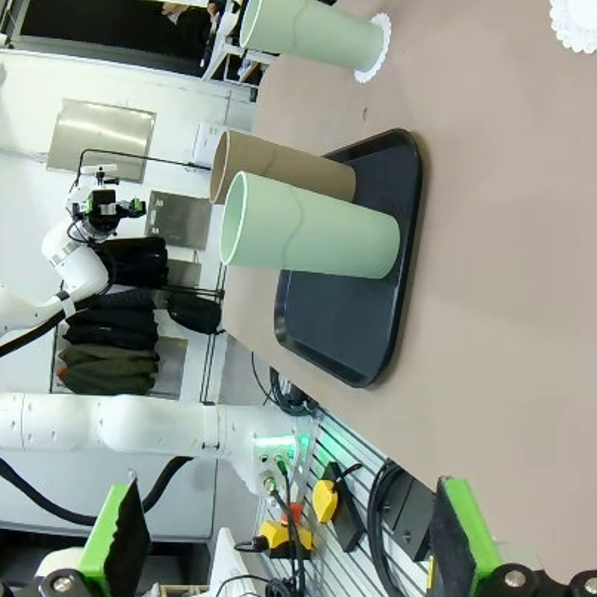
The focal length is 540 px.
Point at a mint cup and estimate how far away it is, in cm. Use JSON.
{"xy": [280, 225], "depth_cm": 45.3}
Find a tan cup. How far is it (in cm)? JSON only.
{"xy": [240, 151], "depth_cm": 54.7}
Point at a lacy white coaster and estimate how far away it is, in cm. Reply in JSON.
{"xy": [596, 6], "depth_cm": 26.6}
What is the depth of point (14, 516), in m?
4.178
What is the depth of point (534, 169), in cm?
33.6
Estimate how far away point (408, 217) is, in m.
0.472
